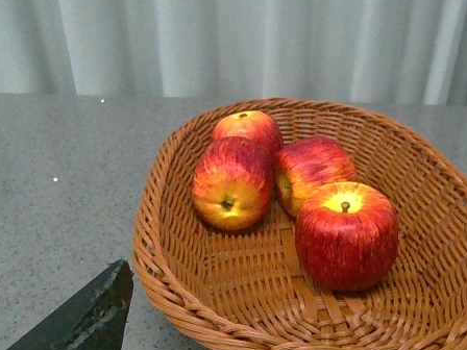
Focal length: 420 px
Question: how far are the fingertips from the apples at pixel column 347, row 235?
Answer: 14.9 cm

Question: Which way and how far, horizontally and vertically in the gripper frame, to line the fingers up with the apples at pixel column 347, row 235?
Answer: 4.1 cm right, then 8.1 cm down

